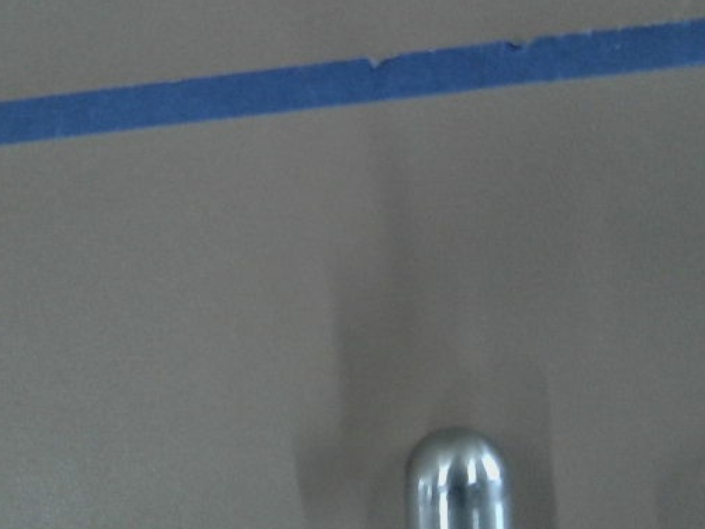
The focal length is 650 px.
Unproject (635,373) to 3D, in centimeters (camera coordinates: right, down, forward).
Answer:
(6.9, 2.6, 15.8)

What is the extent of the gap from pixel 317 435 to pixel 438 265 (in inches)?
2.06

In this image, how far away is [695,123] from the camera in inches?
5.92

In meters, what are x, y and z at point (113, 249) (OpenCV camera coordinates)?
(-0.058, -0.004, 0.159)

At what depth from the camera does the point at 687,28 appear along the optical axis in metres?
0.148

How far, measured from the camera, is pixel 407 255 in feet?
0.513

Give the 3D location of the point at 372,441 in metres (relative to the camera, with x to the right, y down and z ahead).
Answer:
(0.005, 0.044, 0.163)

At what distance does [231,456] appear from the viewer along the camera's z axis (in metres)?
0.165

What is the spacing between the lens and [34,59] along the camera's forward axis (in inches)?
6.05

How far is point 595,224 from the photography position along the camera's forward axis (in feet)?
0.505

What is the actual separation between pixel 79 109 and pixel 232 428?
0.085m

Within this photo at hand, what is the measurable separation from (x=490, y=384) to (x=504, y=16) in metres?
0.086

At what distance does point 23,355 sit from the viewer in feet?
0.535

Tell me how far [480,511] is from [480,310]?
0.153ft

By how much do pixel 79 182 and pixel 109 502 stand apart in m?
0.083

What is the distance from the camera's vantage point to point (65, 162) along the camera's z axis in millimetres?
156

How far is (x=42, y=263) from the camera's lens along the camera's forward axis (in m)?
0.160
